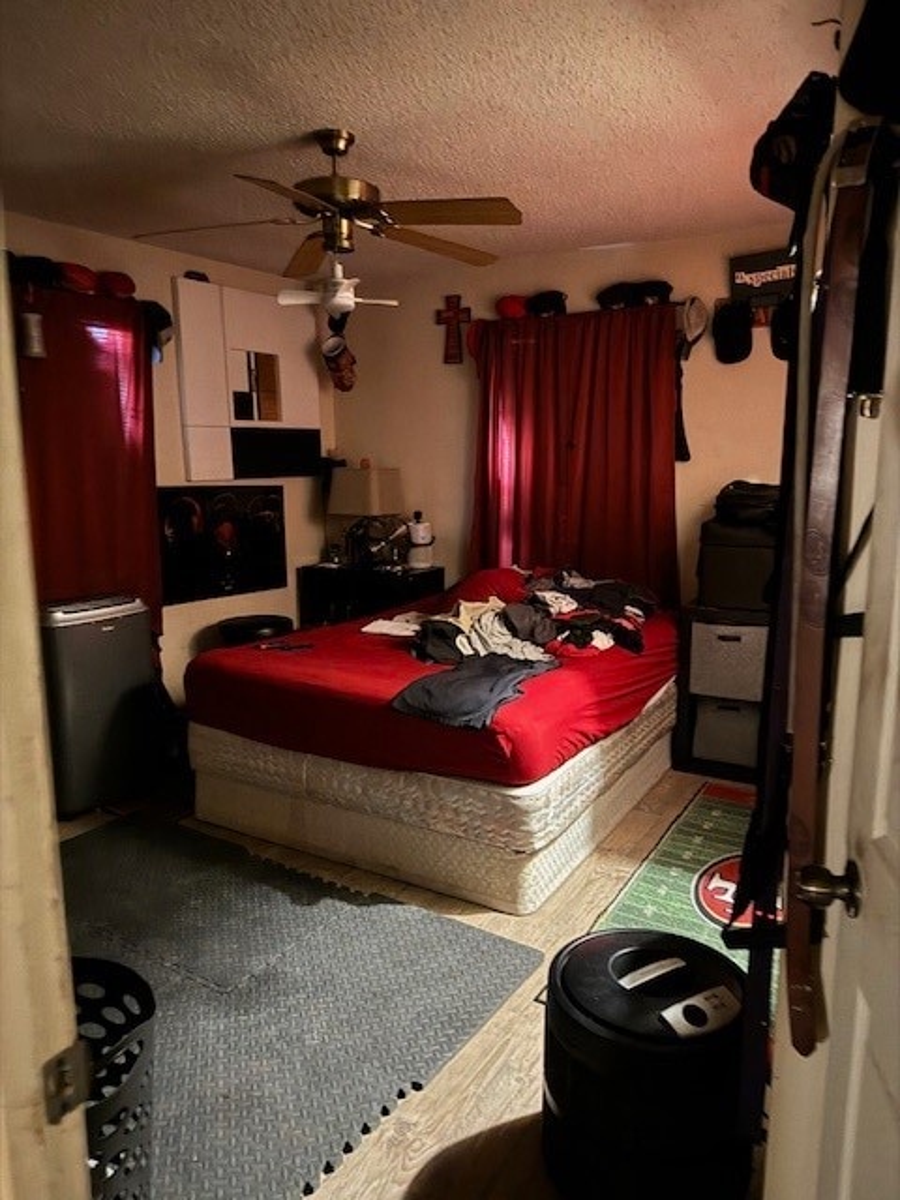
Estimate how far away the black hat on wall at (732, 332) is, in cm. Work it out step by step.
Opposite edges: (732, 298), (732, 365)
Actual size ≈ 33.7 cm
Size in the image = 365 − 298 = 67 px
Focal length ≈ 800 px
Depth = focal length × actual size / size in the image = 800 × 33.7 / 67 = 402.4 cm
